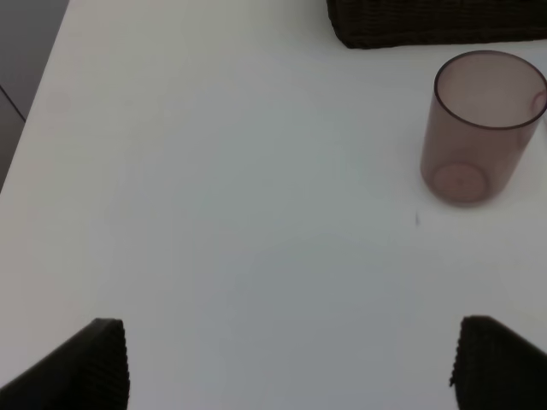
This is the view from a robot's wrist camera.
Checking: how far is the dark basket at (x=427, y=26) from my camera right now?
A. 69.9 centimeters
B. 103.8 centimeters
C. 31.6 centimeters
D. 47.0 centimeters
D. 47.0 centimeters

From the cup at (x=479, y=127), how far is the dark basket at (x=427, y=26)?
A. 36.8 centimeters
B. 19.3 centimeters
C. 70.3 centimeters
B. 19.3 centimeters

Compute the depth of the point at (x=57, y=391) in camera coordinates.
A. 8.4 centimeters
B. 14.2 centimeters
A. 8.4 centimeters

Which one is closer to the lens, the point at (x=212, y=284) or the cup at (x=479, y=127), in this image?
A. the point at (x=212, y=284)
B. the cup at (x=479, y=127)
B. the cup at (x=479, y=127)

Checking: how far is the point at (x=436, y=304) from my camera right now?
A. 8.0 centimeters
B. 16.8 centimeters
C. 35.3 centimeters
C. 35.3 centimeters

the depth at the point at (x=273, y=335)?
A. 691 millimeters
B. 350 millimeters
B. 350 millimeters

